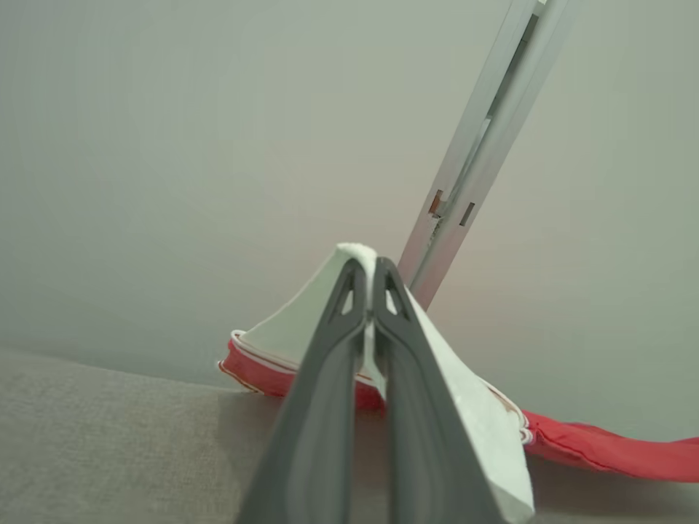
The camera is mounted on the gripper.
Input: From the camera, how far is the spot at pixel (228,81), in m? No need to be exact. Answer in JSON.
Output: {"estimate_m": 0.39}
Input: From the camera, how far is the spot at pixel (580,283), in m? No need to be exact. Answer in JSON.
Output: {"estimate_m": 0.56}
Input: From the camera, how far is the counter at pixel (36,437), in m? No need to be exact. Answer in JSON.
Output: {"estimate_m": 0.17}
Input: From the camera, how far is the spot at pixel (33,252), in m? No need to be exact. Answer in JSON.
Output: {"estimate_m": 0.45}
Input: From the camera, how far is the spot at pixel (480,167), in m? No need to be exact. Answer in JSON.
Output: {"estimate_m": 0.46}
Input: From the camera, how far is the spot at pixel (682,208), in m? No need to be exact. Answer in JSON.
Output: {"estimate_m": 0.52}
